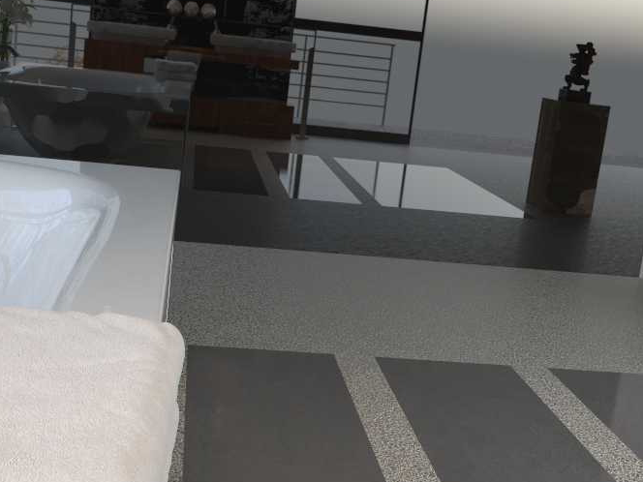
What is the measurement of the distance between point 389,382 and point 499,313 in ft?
3.00

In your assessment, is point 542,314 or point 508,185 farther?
point 508,185

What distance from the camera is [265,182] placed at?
3650 millimetres

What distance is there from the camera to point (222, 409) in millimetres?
2113

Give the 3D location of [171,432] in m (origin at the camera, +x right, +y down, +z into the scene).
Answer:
(-0.14, 0.17, 0.78)

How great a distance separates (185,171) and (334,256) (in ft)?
2.41

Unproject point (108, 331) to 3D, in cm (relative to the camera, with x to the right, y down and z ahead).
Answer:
(-19, 8, 77)

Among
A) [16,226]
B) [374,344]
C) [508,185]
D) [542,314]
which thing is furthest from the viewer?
[508,185]

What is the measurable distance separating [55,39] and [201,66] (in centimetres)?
60

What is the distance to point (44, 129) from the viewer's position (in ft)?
11.4

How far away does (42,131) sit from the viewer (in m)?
3.47

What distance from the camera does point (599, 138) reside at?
12.5 feet

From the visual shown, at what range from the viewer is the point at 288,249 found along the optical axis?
147 inches

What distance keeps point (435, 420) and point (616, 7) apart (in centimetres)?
228

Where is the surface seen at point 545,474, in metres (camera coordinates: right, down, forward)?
(0.51, 0.53, 2.00)

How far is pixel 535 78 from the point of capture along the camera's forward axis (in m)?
3.70

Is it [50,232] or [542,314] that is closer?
[50,232]

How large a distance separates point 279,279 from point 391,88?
0.98 meters

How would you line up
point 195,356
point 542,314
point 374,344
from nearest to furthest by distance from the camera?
point 195,356 < point 374,344 < point 542,314

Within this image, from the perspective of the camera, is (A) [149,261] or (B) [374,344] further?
(B) [374,344]

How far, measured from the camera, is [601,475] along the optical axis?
203 cm

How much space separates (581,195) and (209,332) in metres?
2.00

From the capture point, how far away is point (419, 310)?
10.2 ft
